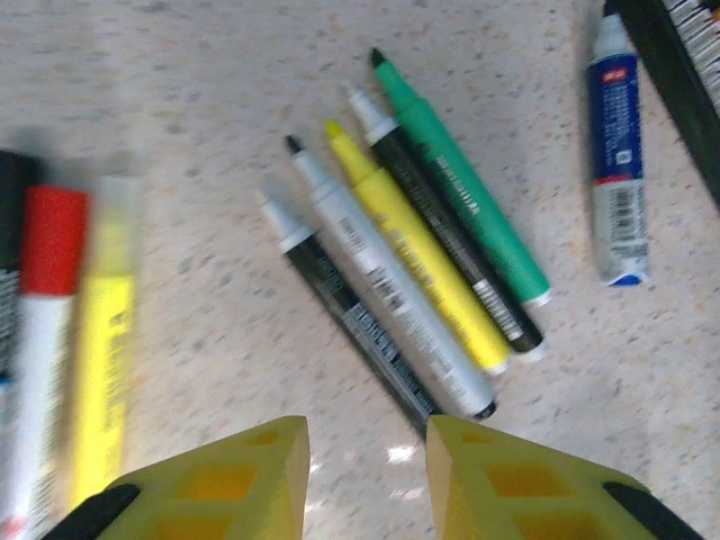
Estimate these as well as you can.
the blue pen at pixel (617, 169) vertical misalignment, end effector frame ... 3 centimeters up
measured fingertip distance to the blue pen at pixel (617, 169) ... 16 centimeters
